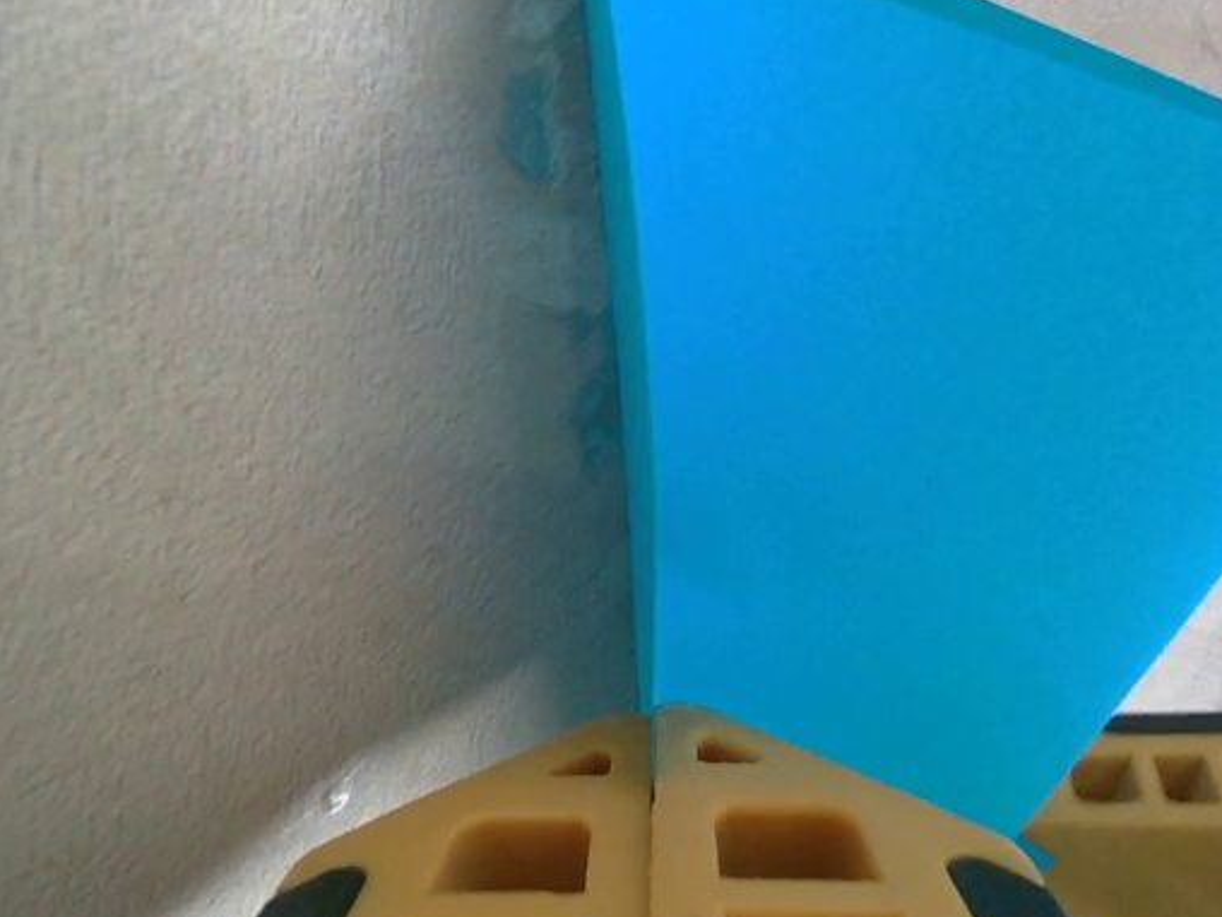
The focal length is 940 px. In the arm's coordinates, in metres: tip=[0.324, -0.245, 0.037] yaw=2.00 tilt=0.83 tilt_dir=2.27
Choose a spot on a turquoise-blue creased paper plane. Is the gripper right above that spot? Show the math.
Turquoise-blue creased paper plane: pixel (999, 318)
Going straight down, the gripper lands at: (517, 675)
Error right in the picture ~ 0.045 m
Error up in the picture ~ 0.040 m
Picture right, in the arm's axes = (cos(yaw), sin(yaw)) = (cos(2.00), sin(2.00)) = (-0.416, 0.909)
Picture up, in the arm's axes = (-sin(yaw), cos(yaw)) = (-0.909, -0.416)
Move = error right * picture right + error up * picture up = 0.045 * (-0.416, 0.909) + 0.040 * (-0.909, -0.416) = (-0.055, 0.024) m
Target = tip + move = (0.324, -0.245) + (-0.055, 0.024) = (0.269, -0.221) m
Length of the move = sqrt((-0.055)**2 + 0.024**2) = 0.060 m
Lined up (within 0.02 m)? 0.060 >= 0.02, so no
